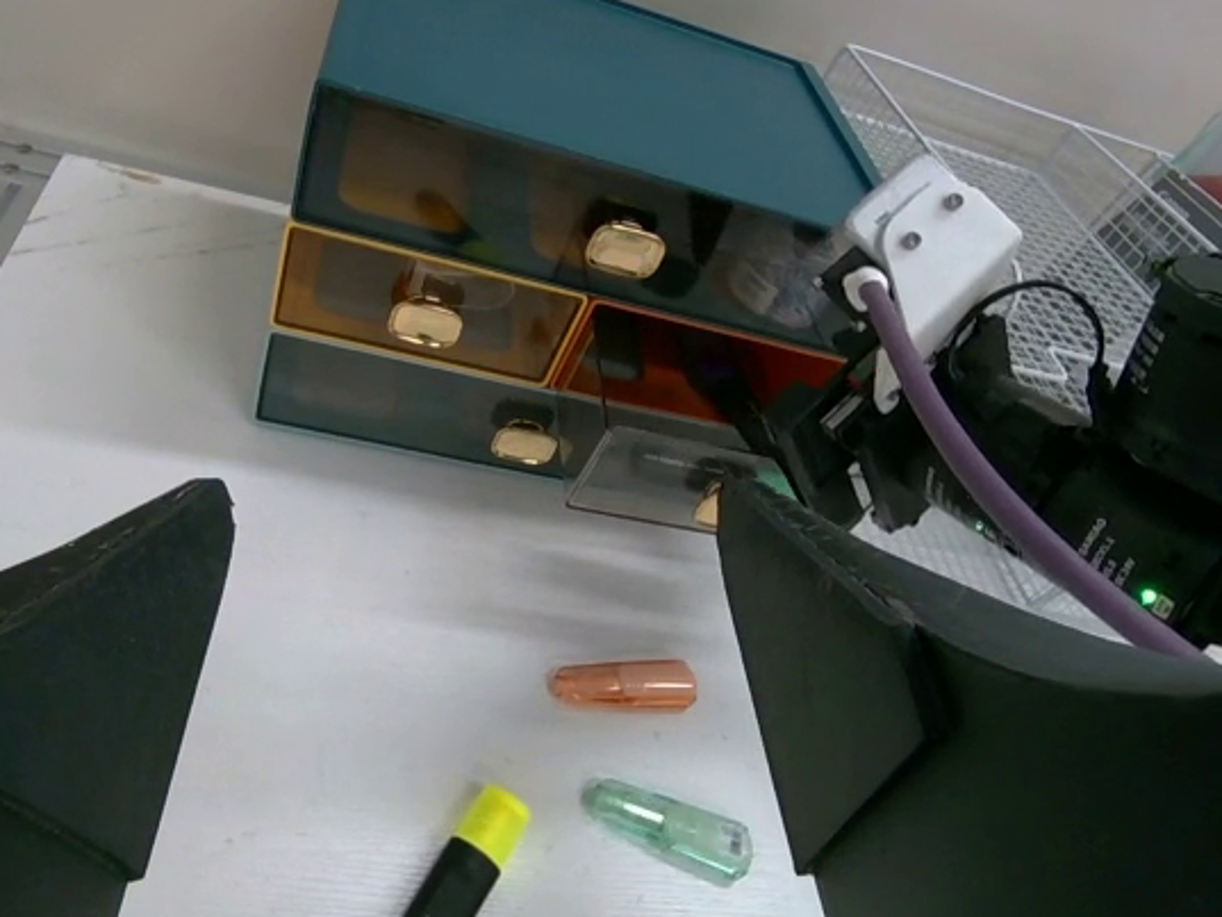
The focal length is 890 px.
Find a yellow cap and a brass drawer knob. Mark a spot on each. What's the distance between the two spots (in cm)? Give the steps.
Yellow cap: pixel (499, 818), depth: about 41.1 cm
Brass drawer knob: pixel (624, 249), depth: about 45.0 cm
Difference in the image plane: about 27.7 cm
Depth difference = 45.0 - 41.1 = 3.9 cm
Distance = sqrt(difference in the image plane^2 + depth difference^2) = sqrt(27.7^2 + 3.9^2) = 28.0 cm
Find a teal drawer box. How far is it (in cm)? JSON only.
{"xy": [519, 124], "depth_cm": 42.7}
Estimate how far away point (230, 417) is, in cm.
54.6
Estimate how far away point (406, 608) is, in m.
0.49
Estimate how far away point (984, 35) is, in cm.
66.6
